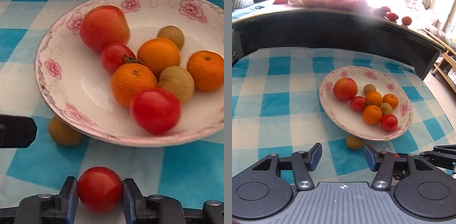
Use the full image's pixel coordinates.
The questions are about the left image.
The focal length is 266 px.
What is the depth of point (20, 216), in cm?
8.1
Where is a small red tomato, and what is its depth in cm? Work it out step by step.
Pixel: (99, 188)
Opposite edges: (100, 166), (100, 212)
Apparent size = 212 - 166 = 46 px
True size: about 2.5 cm
Depth = focal length * true size / apparent size = 266 * 2.5 / 46 = 14.5 cm
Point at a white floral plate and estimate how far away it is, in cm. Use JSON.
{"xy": [67, 93], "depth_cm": 20.7}
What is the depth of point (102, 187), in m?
0.133
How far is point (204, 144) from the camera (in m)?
0.181
